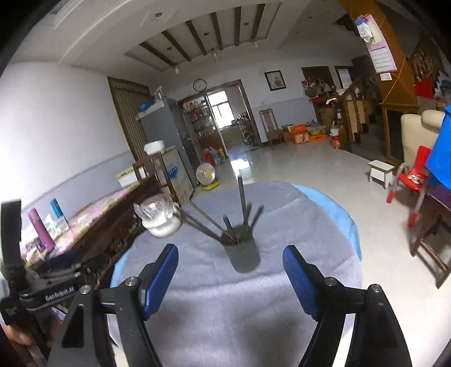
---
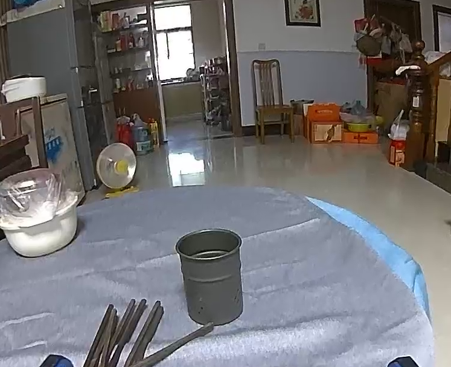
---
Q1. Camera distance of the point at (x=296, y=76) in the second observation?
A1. 457.1 cm.

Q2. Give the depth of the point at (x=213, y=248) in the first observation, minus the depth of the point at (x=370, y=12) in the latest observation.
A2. -383.4 cm.

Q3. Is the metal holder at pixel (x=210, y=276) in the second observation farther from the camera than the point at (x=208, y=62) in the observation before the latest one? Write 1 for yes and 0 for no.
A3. 0

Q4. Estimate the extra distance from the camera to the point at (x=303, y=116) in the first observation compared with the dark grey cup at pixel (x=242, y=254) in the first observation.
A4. 357.6 cm.

